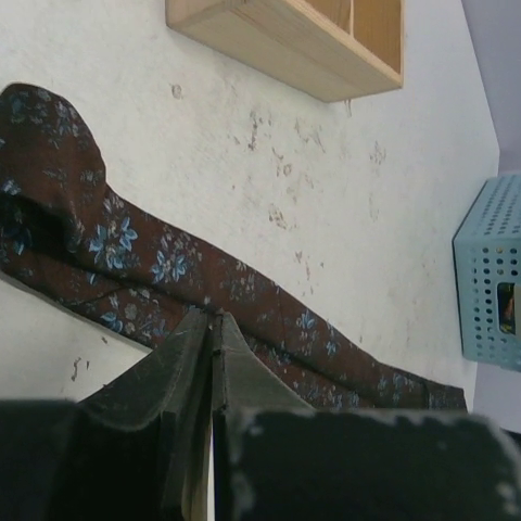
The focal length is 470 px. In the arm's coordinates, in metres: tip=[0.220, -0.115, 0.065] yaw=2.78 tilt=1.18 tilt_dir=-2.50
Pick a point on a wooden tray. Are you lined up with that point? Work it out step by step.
Wooden tray: pixel (323, 43)
Spot straight below the gripper: (106, 309)
Offset right in the image ≈ 0.095 m
Offset up in the image ≈ 0.127 m
Image right, in the arm's axes = (cos(yaw), sin(yaw)) = (cos(2.78), sin(2.78)) = (-0.935, 0.354)
Image up, in the arm's axes = (-sin(yaw), cos(yaw)) = (-0.354, -0.935)
Move = offset right × image right + offset up × image up = 0.095 × (-0.935, 0.354) + 0.127 × (-0.354, -0.935) = (-0.134, -0.085) m
Target = tip + move = (0.220, -0.115) + (-0.134, -0.085) = (0.086, -0.200) m
Length of the move = √((-0.134)² + (-0.085)²) = 0.159 m
Lined up (within 0.02 m)? 0.159 ≥ 0.02, so no
